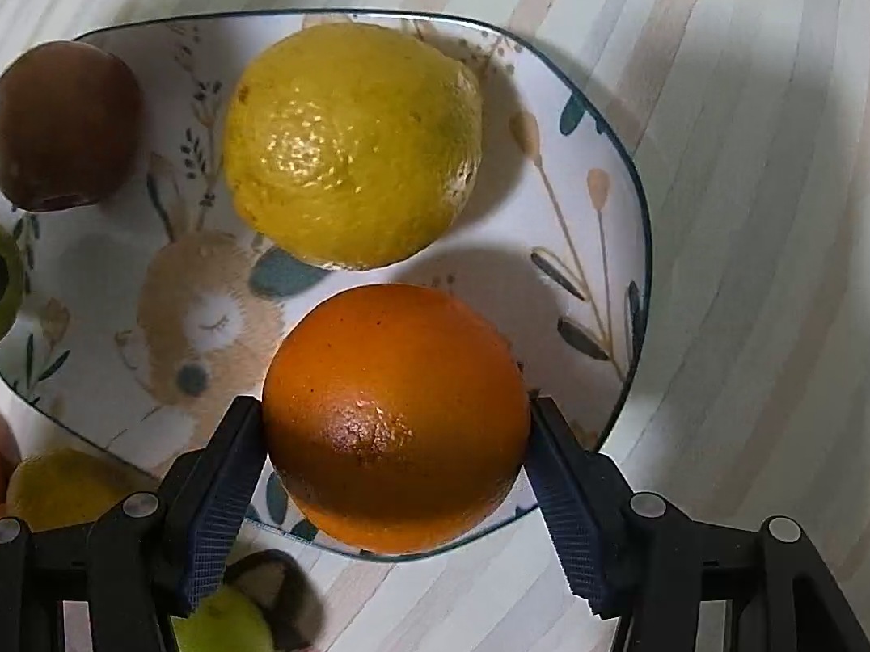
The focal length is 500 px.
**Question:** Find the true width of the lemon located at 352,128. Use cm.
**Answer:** 6 centimeters

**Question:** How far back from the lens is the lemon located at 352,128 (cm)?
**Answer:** 10 centimeters

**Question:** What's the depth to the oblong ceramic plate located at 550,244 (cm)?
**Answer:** 14 centimeters

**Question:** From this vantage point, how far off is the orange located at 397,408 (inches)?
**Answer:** 4 inches

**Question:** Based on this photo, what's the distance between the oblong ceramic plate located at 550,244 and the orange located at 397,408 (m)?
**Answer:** 0.07 meters

